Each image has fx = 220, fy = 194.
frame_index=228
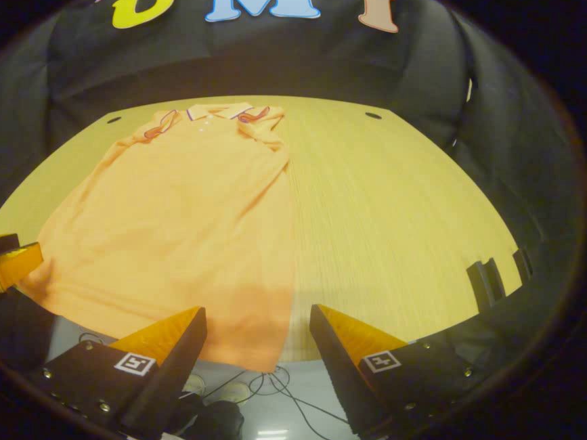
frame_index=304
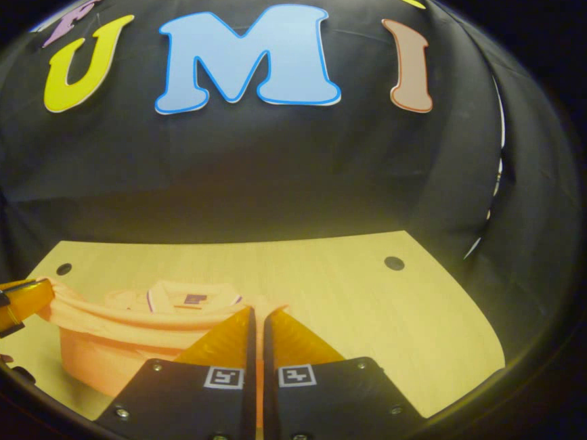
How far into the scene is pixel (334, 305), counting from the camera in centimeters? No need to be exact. ~37cm
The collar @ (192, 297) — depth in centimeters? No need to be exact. ~34cm
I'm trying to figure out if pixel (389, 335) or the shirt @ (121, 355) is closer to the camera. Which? the shirt @ (121, 355)
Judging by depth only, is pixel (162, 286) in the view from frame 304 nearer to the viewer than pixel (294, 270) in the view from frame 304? yes
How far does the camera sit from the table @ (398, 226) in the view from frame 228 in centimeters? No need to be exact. ~25cm
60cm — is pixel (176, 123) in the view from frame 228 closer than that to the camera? yes
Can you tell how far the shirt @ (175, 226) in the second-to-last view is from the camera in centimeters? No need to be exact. ~21cm
